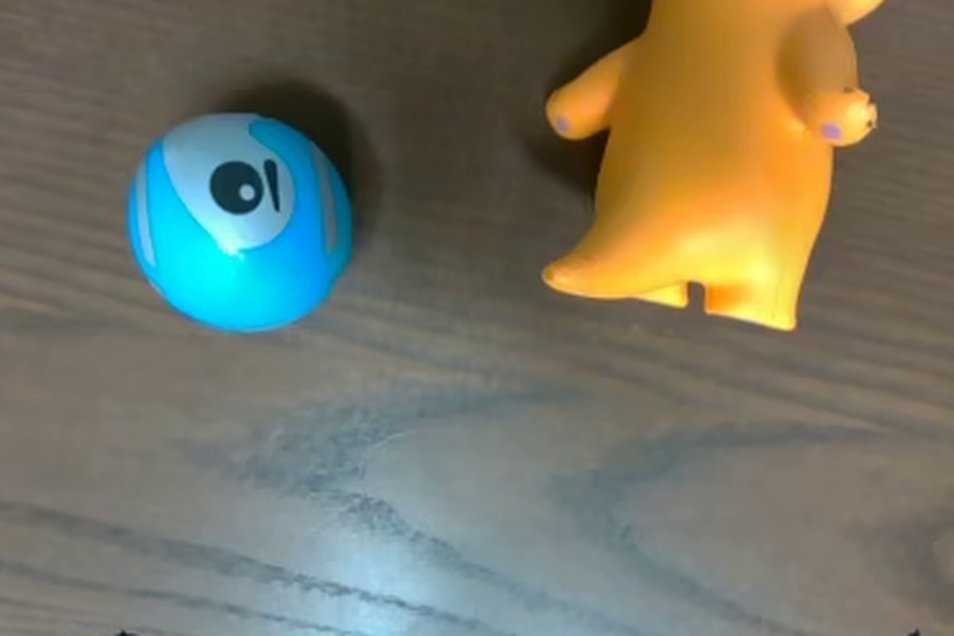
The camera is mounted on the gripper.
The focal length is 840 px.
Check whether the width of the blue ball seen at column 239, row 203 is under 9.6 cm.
Yes
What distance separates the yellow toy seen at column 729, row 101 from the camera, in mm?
205
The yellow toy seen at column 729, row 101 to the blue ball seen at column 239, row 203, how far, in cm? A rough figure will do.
12
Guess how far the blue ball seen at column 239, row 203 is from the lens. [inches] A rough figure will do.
8
